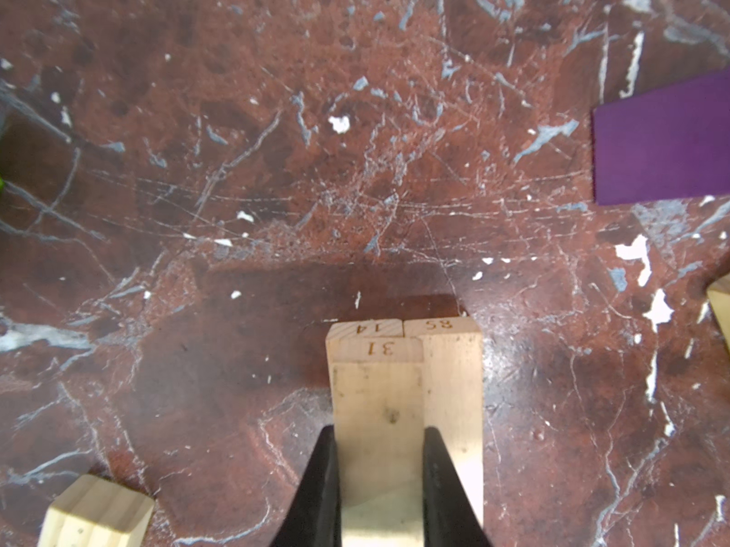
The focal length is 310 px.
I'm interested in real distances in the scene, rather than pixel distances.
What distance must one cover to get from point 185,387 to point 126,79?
0.322 ft

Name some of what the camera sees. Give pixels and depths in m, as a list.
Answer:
- held block (379, 426): 0.084 m

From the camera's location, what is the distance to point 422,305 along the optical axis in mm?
108

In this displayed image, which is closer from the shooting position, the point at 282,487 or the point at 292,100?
the point at 292,100

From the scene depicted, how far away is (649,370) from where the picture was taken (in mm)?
107

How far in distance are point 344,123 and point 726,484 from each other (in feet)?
0.657

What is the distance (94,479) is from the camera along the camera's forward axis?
0.427ft

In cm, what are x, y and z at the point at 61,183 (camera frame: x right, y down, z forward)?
(-9.8, -2.8, 10.9)

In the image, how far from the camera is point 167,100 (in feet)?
0.333

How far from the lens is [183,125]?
0.337ft

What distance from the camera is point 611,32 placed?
0.087 metres

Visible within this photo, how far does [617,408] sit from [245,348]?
0.143 m

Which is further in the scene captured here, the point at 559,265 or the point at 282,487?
the point at 282,487

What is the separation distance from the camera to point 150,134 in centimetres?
10.4

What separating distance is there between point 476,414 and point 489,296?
0.037m

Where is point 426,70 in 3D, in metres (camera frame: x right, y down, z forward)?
(0.020, -0.059, 0.094)

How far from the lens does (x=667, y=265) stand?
3.90 inches

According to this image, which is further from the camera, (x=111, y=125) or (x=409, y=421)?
(x=111, y=125)
